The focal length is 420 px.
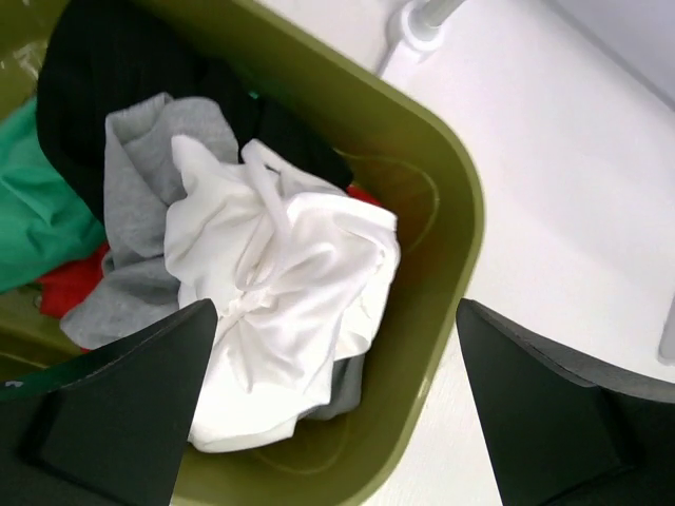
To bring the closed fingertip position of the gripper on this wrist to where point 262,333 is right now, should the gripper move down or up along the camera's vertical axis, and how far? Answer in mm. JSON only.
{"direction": "down", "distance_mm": 24}

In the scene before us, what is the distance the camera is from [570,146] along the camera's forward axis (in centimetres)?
52.2

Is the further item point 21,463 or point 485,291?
point 485,291

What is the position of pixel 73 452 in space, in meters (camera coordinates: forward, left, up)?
(0.071, 0.046, -0.034)

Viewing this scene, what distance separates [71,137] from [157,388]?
19.0 centimetres

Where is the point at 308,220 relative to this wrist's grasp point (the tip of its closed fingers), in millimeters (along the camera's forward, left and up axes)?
(73, 15, 38)

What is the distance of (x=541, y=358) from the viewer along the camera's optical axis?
90mm

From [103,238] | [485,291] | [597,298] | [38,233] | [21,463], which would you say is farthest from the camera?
[597,298]

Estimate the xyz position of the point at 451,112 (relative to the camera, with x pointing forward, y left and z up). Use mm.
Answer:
(470, -128, 168)

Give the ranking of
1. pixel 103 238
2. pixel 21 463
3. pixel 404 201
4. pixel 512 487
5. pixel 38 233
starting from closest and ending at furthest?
pixel 21 463, pixel 512 487, pixel 38 233, pixel 103 238, pixel 404 201

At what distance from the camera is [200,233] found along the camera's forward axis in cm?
19.7

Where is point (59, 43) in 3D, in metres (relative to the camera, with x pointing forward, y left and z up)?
(0.234, 0.161, 0.124)

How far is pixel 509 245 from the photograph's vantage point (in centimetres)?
49.0

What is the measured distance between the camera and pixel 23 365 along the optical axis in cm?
28.4

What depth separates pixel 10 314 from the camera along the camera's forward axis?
1.056 feet

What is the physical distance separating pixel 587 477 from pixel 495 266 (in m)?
0.434

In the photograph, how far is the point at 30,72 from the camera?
0.326m

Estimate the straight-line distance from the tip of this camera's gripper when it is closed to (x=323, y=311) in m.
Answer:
0.070

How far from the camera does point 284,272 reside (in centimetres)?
21.5

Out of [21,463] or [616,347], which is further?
[616,347]

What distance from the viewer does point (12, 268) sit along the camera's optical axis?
10.75 inches

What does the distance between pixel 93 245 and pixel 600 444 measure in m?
0.292

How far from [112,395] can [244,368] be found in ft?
0.499

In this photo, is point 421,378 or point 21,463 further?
point 421,378

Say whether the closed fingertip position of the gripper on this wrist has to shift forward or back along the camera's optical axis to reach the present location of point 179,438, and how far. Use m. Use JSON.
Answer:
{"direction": "back", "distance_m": 0.033}

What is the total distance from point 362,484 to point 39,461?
0.229m

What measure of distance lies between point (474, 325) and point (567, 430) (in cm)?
5.5
